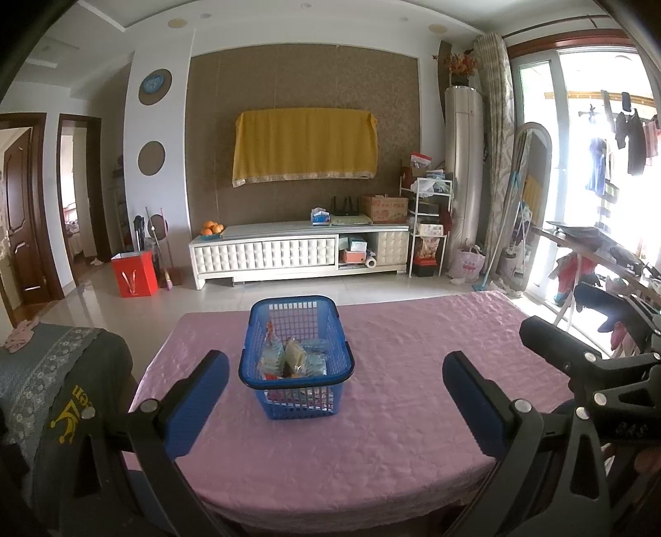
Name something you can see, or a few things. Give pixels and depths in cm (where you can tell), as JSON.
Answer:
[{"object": "TV cabinet", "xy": [297, 252], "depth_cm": 183.7}, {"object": "worktop", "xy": [413, 351], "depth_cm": 57.8}, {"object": "draped chair", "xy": [62, 371]}, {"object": "snack packets", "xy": [289, 359], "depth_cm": 48.2}]

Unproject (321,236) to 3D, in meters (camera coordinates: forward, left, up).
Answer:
(1.820, 0.094, 0.287)

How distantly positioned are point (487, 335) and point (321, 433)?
20.71 inches

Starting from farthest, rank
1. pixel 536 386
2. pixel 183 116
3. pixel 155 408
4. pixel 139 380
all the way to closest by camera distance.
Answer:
pixel 183 116 → pixel 139 380 → pixel 536 386 → pixel 155 408

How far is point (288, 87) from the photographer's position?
5.249 ft

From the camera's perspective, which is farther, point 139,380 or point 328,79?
point 328,79

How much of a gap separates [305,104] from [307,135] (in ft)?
0.96

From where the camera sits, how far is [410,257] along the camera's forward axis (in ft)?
6.60

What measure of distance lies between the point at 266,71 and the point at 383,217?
1581 millimetres

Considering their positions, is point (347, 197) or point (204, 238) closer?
point (204, 238)

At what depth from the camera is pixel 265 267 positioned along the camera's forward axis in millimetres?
1832

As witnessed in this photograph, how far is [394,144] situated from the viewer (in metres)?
1.93

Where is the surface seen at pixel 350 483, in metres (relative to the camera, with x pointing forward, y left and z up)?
(0.284, -0.025, -0.309)

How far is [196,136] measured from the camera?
5.327 feet

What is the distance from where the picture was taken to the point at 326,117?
1.71 meters

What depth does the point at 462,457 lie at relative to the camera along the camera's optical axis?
302 millimetres

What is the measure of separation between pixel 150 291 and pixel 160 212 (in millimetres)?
681

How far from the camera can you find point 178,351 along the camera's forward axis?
538mm
